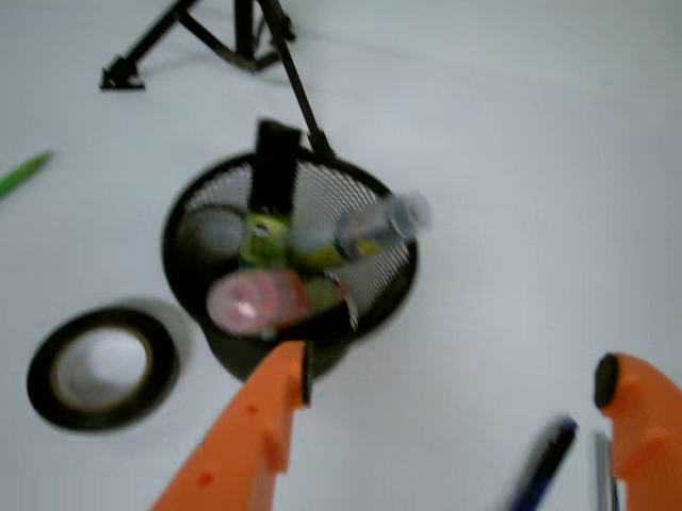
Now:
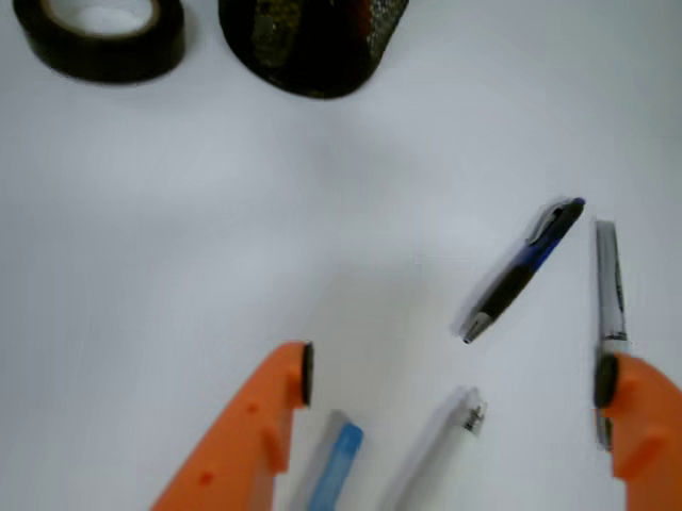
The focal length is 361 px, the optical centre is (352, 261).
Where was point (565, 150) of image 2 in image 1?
[560, 358]
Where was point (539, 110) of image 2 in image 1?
[527, 316]
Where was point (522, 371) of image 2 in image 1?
out of view
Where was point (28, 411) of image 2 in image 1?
out of view
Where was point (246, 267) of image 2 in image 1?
out of view
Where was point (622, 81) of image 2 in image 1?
[622, 234]
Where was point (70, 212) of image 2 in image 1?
out of view
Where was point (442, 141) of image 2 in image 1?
[426, 397]
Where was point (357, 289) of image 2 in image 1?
out of view
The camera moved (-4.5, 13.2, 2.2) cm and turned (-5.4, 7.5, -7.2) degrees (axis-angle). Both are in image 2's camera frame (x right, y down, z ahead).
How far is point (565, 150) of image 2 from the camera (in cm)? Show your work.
In image 1: (560, 358)
Lens distortion: small
Without the rotation = (560, 358) rotated by (5.4, -7.5, 7.2) degrees = (487, 338)
Disparity in y = 338 - 150 = 188 px
Pixels from centre = 338 - 261 = 77 px
Depth = (focal length * move down - pixels from centre * move ahead) / disparity = (361 * 13.2 - 77 * 2.2) / 188 = (4765.2 - 169.4) / 188 = 4595.8 / 188 = 24.4 cm
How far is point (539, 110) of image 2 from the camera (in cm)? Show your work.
In image 1: (527, 316)
Lens distortion: small
Without the rotation = (527, 316) rotated by (5.4, -7.5, 7.2) degrees = (465, 297)
Disparity in y = 297 - 110 = 187 px
Pixels from centre = 297 - 261 = 36 px
Depth = (focal length * move down - pixels from centre * move ahead) / disparity = (361 * 13.2 - 36 * 2.2) / 187 = (4765.2 - 79.2) / 187 = 4686 / 187 = 25.1 cm
